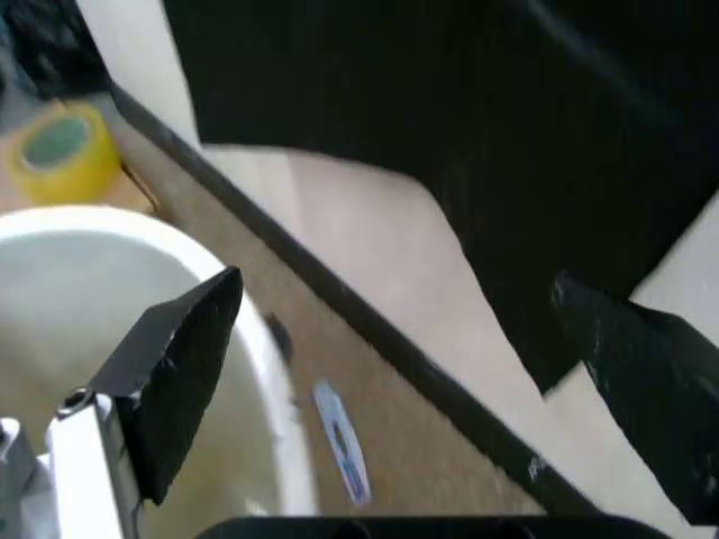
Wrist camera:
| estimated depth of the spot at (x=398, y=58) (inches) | 7.7 |
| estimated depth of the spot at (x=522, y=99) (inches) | 6.0 |
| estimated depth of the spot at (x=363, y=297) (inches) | 16.1 |
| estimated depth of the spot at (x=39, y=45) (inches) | 28.6 |
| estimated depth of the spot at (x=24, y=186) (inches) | 19.2 |
